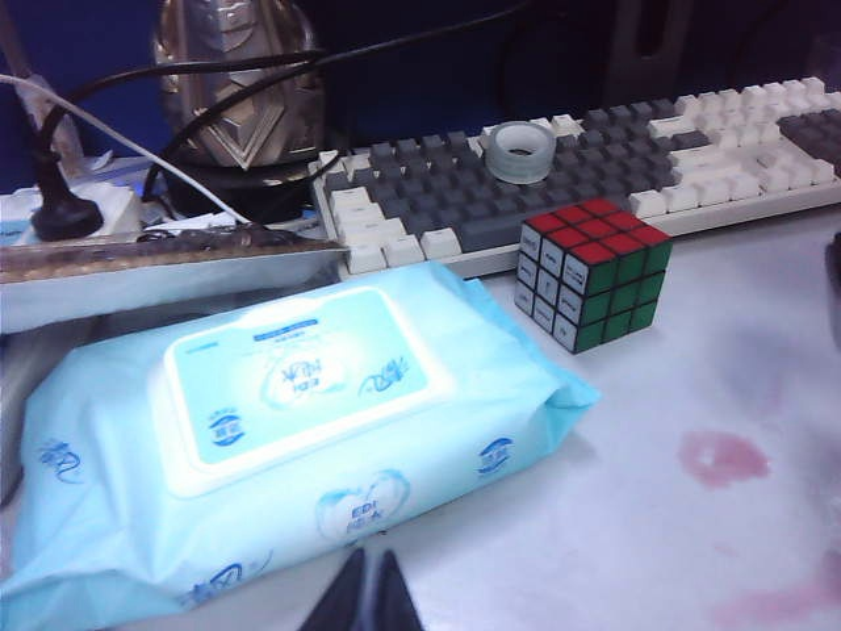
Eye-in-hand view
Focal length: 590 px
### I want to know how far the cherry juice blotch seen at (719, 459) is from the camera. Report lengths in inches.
The distance between the lens and the cherry juice blotch seen at (719, 459) is 10.4 in.

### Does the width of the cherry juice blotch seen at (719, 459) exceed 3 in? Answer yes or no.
No

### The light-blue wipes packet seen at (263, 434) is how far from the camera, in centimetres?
From where the picture was taken, the light-blue wipes packet seen at (263, 434) is about 21.0 cm away.

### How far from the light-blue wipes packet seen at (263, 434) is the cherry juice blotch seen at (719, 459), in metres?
The vector from the cherry juice blotch seen at (719, 459) to the light-blue wipes packet seen at (263, 434) has a length of 0.194 m.

